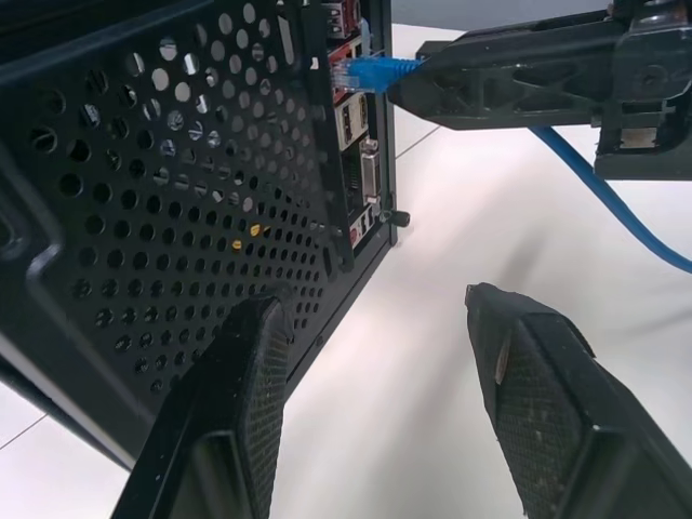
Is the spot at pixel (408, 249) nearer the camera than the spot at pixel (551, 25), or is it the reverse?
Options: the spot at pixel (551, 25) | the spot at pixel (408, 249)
the spot at pixel (551, 25)
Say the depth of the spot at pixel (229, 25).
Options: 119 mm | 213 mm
119 mm
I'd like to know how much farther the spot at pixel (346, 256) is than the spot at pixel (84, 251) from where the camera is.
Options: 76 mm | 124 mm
124 mm
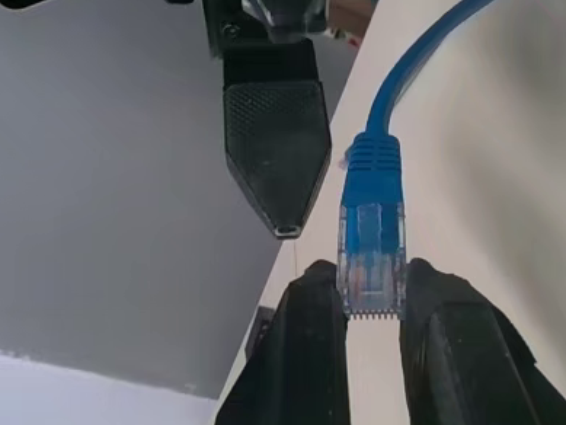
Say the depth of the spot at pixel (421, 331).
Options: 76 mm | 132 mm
76 mm
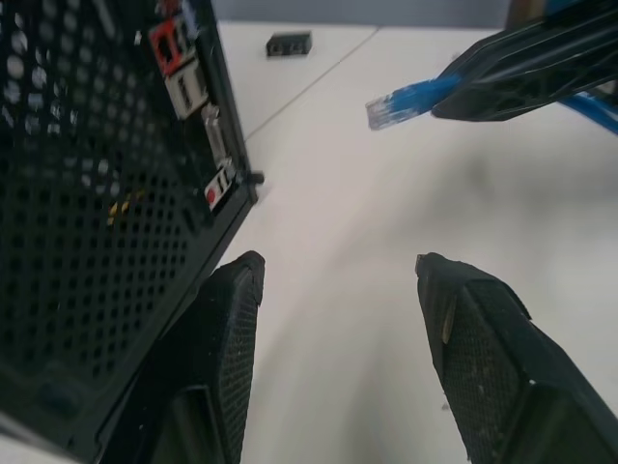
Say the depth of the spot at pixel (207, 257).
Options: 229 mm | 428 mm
229 mm
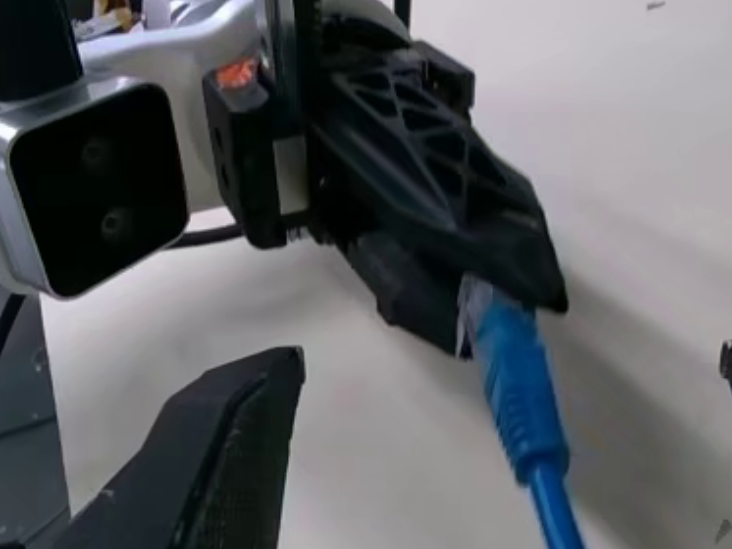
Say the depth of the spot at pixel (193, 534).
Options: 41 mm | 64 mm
64 mm
